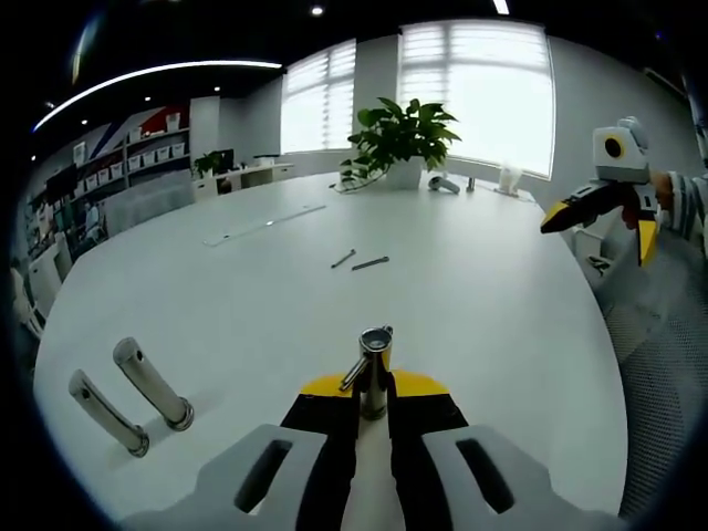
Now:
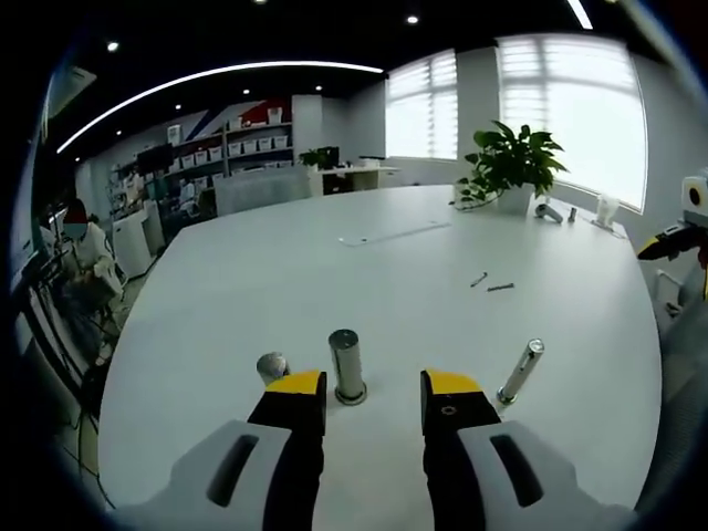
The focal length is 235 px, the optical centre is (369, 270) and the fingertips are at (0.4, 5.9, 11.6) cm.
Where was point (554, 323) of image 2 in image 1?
[449, 295]
